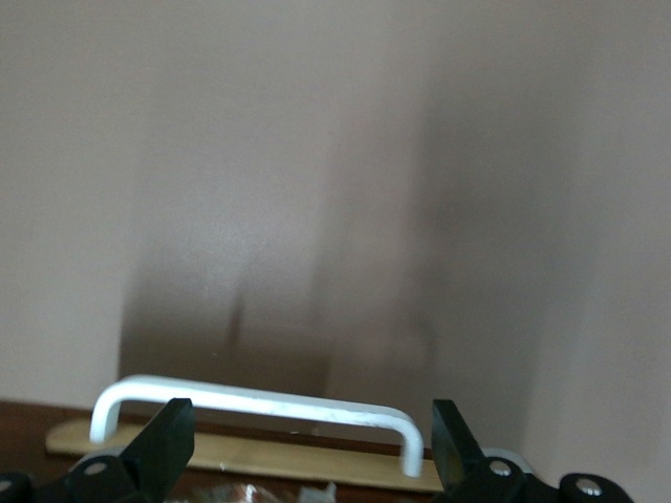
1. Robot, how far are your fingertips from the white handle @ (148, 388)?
10.0 cm
